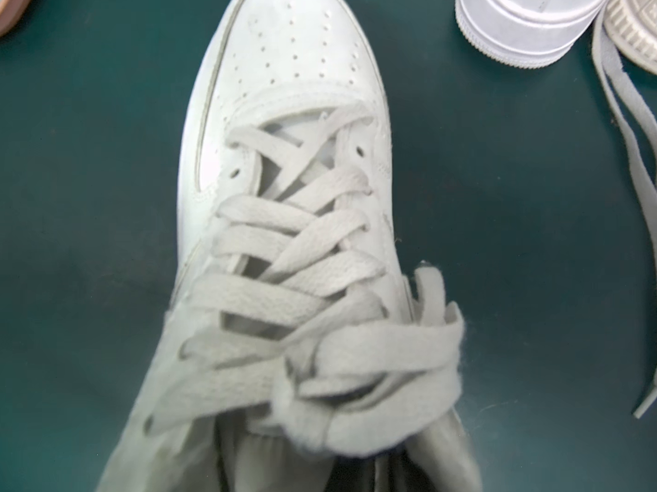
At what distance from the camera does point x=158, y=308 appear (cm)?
roughly 19.4 cm
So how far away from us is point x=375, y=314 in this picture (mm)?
roughly 83 mm
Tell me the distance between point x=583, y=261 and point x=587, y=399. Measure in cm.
roughly 6.9 cm
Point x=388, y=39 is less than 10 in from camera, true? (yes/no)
yes
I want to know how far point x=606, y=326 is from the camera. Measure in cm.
roughly 15.0 cm
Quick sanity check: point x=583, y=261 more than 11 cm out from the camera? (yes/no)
yes
